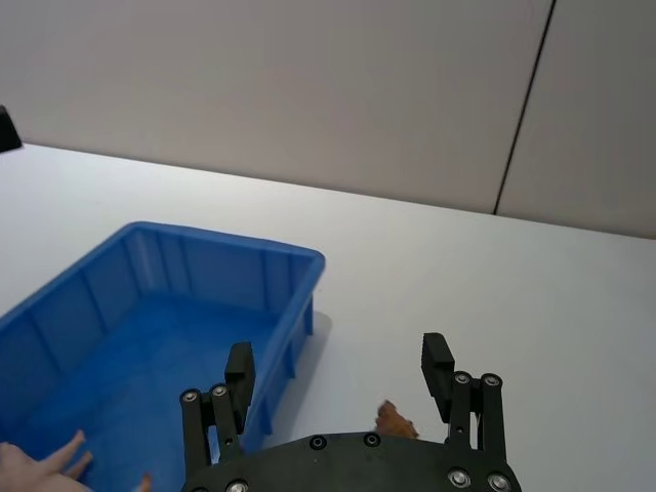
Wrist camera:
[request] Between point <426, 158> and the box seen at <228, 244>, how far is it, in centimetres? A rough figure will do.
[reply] 30 cm.
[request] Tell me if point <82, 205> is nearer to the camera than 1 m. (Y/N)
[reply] Y.
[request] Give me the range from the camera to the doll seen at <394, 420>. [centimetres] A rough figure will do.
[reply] 20 cm.
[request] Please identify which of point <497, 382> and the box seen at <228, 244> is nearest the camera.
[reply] Point <497, 382>.
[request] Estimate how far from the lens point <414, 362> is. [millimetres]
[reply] 322 mm.
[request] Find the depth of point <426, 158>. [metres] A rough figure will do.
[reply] 0.51 m.
